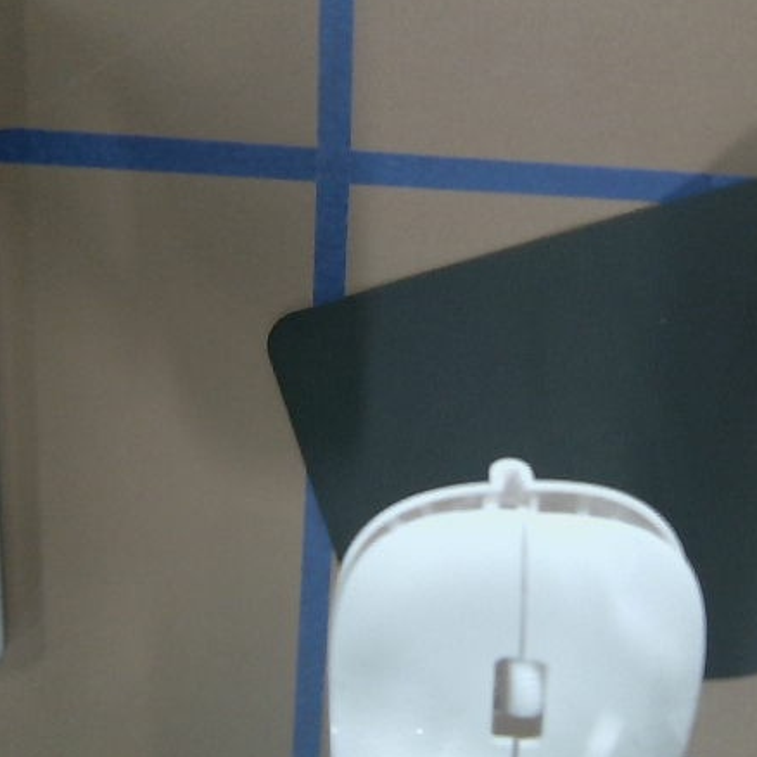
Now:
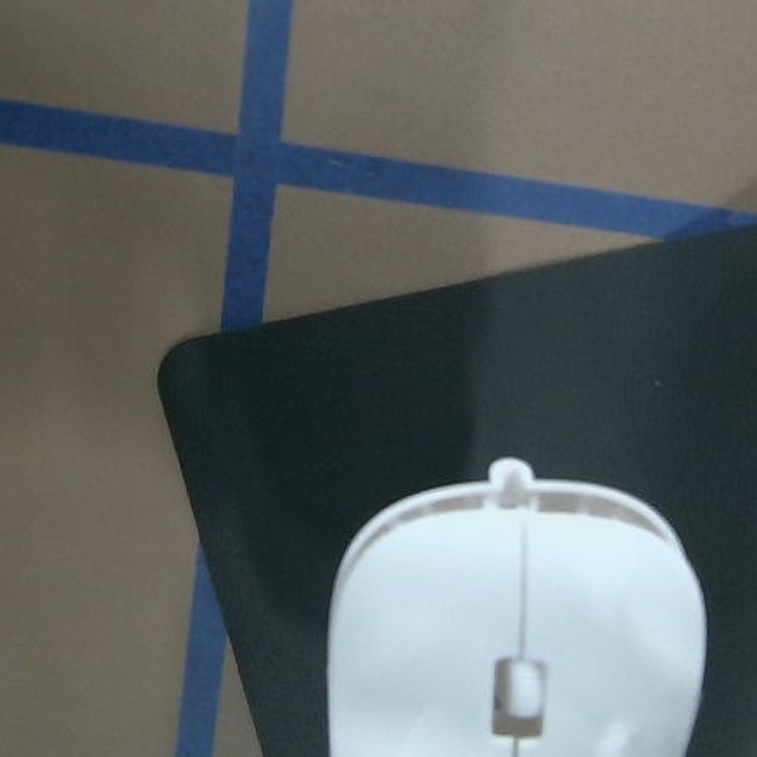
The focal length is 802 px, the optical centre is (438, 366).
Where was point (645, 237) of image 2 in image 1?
[645, 202]
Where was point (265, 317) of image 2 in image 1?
[347, 291]
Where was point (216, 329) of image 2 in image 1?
[309, 304]
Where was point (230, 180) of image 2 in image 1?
[313, 184]
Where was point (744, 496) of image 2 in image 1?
[740, 406]
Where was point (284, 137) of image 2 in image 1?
[353, 146]
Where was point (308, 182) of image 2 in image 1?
[374, 180]
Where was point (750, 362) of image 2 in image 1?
[737, 296]
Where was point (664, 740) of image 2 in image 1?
moved
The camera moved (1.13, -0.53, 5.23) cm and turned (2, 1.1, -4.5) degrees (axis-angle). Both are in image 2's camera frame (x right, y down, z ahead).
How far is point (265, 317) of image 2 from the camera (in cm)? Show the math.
In image 1: (347, 291)
Lens distortion: small
Corrected for the turn = (347, 291) rotated by (-2, -1.1, 4.5) degrees = (337, 311)
Parallax in x = 337 - 265 = 72 px
Pixels from centre = 337 - 438 = -101 px
Depth = (focal length * move right - pixels from centre * move ahead) / parallax = (802 * 1.13 - (-101) * 5.23) / 72 = (906.26 - (-528.23)) / 72 = 1434.49 / 72 = 19.9 cm
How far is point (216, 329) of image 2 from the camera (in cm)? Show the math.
In image 1: (309, 304)
Lens distortion: small
Corrected for the turn = (309, 304) rotated by (-2, -1.1, 4.5) degrees = (298, 321)
Parallax in x = 298 - 216 = 82 px
Pixels from centre = 298 - 438 = -140 px
Depth = (focal length * move right - pixels from centre * move ahead) / parallax = (802 * 1.13 - (-140) * 5.23) / 82 = (906.26 - (-732.2)) / 82 = 1638.46 / 82 = 20.0 cm
